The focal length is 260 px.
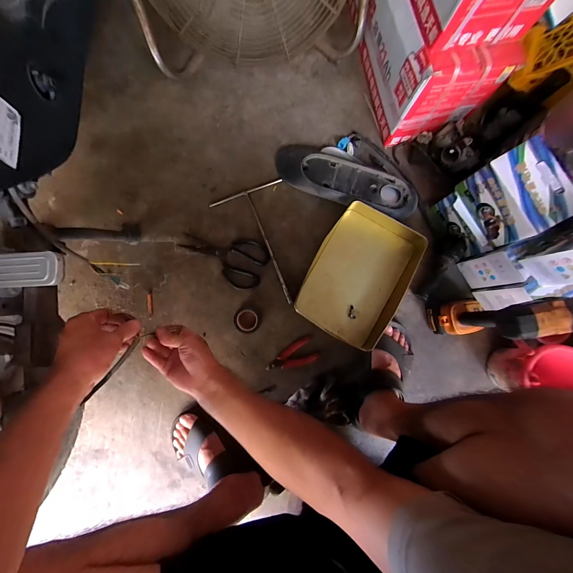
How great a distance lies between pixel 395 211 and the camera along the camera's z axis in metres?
0.654

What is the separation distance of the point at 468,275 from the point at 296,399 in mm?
542

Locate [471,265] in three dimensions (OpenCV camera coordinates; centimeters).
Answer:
(46.7, -5.3, 65.3)

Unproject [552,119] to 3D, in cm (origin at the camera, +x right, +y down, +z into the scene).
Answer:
(51.6, -32.4, 50.2)

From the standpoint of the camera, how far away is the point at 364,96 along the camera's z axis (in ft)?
2.299

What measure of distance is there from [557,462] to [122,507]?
0.796 metres

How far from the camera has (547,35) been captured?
0.541 meters

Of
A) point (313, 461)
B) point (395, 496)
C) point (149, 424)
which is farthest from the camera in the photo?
point (149, 424)

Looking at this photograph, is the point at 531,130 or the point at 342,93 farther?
the point at 342,93

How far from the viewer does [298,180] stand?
645mm

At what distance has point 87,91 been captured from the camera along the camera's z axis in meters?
0.678

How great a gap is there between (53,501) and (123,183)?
74.6 cm

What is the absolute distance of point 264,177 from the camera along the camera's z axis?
670 mm

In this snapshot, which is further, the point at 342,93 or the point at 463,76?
the point at 342,93

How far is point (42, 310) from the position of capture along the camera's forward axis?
0.362 metres

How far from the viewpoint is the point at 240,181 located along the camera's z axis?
663 millimetres

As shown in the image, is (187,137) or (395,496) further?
(187,137)

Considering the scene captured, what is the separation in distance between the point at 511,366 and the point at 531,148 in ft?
1.515

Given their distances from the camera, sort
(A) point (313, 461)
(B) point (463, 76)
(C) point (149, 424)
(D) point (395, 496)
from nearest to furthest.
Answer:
(D) point (395, 496)
(A) point (313, 461)
(B) point (463, 76)
(C) point (149, 424)

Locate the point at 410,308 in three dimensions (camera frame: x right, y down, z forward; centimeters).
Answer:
(31.7, 5.6, 66.0)

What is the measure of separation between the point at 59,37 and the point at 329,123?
560 millimetres

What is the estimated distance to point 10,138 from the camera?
1.088ft

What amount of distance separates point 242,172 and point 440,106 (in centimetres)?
48.4
